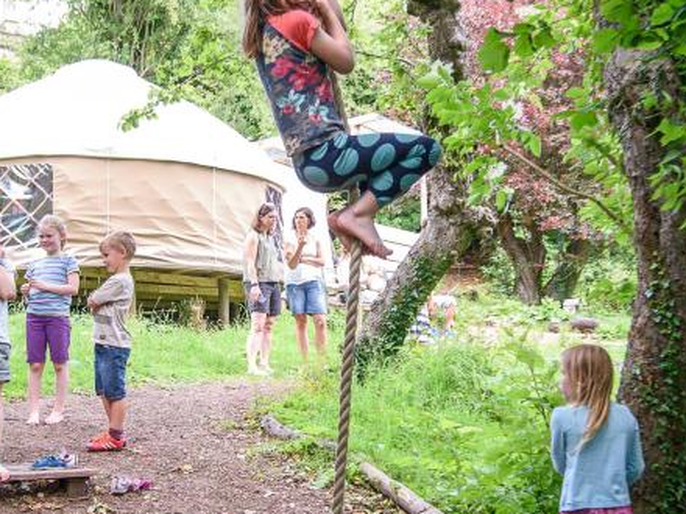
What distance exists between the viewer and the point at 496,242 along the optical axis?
57.2 ft

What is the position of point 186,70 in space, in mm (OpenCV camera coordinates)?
(-1325, -1570, 7497)

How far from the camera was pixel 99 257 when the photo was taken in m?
12.2

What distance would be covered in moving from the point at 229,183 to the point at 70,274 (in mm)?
7284

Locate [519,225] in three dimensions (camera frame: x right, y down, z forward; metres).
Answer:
(3.12, -0.58, 16.52)

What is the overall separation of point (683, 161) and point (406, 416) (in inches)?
144

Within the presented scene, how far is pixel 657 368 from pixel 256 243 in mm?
5794

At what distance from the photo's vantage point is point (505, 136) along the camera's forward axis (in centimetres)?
379

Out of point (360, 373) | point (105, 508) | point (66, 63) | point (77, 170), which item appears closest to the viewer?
point (105, 508)

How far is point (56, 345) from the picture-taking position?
668 cm

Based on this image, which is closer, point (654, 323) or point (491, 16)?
point (654, 323)

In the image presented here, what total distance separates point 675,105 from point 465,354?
15.2ft

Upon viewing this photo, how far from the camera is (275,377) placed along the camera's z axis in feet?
30.9

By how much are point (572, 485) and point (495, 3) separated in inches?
502

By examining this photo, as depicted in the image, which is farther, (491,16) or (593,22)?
(491,16)

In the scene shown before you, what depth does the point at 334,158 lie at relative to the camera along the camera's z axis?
3071mm

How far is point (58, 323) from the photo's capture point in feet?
21.6

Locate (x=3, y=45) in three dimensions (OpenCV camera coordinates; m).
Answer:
(-7.97, -4.97, 20.52)

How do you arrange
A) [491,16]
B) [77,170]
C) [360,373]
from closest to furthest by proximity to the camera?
[360,373], [77,170], [491,16]

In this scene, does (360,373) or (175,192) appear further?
(175,192)

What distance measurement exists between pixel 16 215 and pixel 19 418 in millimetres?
6256

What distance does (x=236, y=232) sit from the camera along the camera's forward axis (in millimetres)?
13482

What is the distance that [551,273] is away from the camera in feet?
58.9
